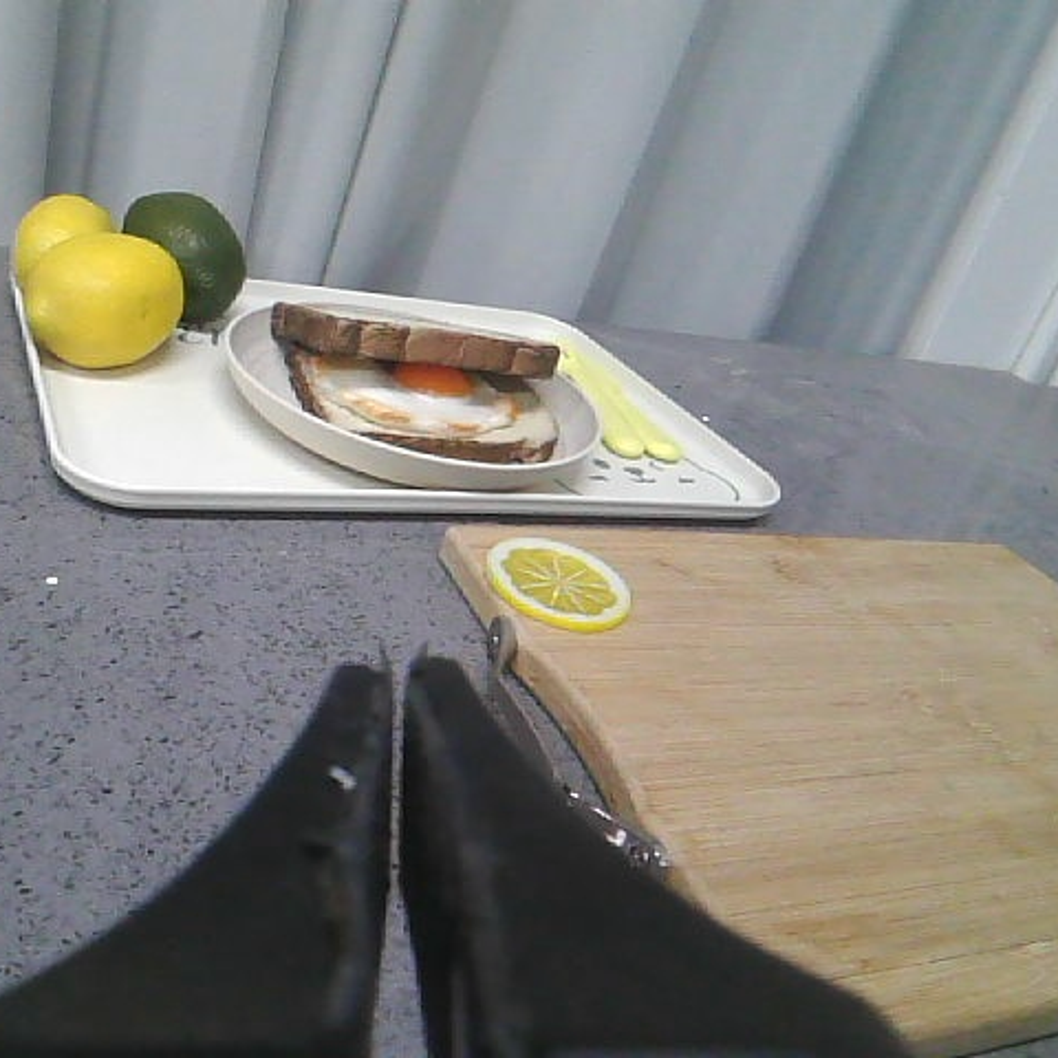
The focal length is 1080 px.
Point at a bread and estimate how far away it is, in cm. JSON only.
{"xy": [371, 336], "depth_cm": 51.0}
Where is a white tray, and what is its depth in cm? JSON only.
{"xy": [155, 435], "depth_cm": 48.7}
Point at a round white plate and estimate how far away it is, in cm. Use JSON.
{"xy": [452, 472], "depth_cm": 47.6}
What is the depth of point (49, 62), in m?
0.632
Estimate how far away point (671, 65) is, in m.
0.765
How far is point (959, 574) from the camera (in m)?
0.521
